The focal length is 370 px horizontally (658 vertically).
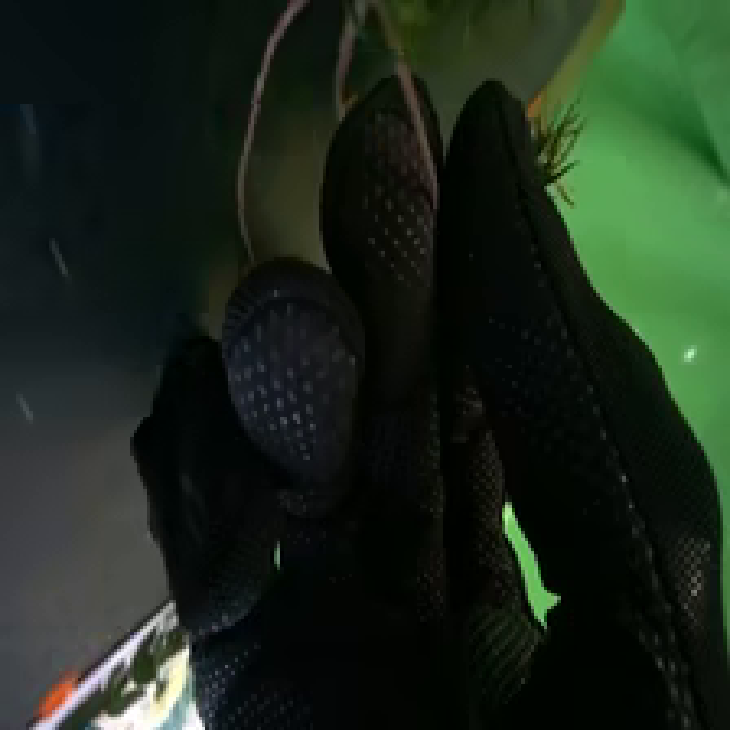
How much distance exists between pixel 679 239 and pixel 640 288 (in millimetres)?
116

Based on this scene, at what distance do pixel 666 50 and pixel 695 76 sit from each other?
0.08 meters

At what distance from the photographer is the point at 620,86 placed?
101.4 centimetres

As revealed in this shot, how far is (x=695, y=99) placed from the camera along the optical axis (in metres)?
0.99

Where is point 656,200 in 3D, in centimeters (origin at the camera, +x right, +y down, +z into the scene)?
(80.4, -25.4, 101.8)

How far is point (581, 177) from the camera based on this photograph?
1053 mm

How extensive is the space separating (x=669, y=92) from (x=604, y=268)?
301mm

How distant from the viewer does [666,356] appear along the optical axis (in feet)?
3.47

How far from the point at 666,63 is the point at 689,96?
3.05 inches

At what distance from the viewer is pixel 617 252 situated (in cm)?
105.6

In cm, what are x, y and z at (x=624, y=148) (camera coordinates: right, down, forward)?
(71.5, -33.7, 102.1)

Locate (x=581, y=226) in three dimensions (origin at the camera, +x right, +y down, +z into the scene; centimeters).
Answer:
(62.3, -22.3, 106.9)

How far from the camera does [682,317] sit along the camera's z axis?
1042mm

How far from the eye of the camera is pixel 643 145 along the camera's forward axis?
3.320 ft

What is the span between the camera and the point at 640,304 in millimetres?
1057

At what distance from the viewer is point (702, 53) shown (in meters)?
0.96
